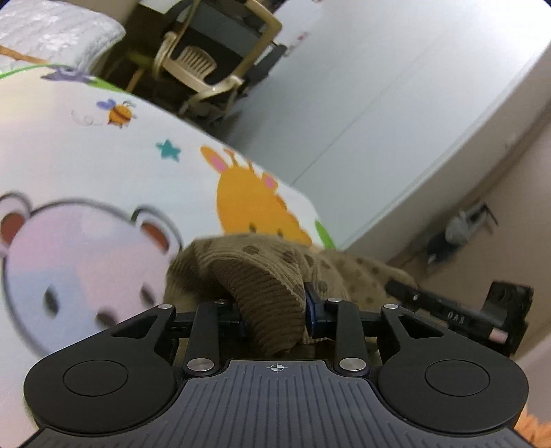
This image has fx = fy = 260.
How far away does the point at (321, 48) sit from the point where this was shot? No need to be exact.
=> I'd estimate 1166 millimetres.
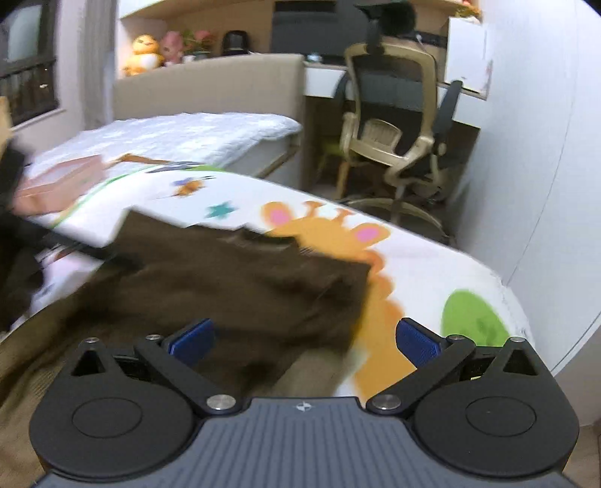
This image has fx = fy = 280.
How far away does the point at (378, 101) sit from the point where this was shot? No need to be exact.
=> I'd estimate 1137 millimetres.
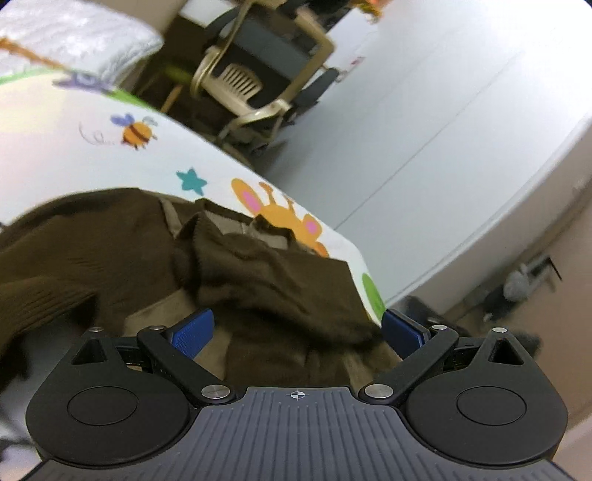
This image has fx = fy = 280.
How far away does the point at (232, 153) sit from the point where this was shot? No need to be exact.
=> I'd estimate 1441 millimetres.
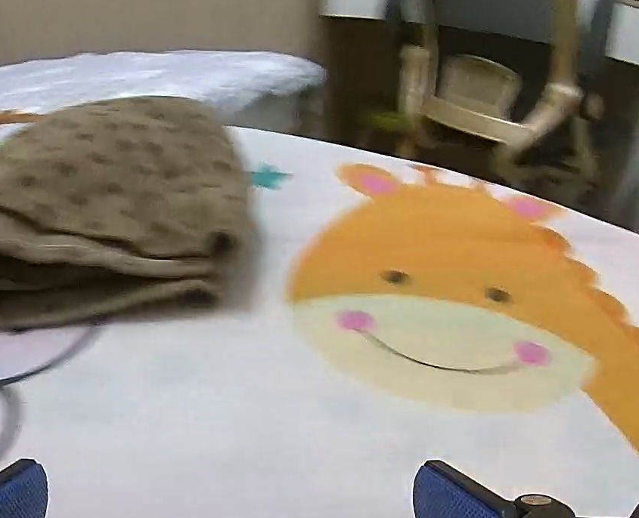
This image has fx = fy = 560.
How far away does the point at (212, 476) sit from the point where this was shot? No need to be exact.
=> I'd estimate 197 millimetres.
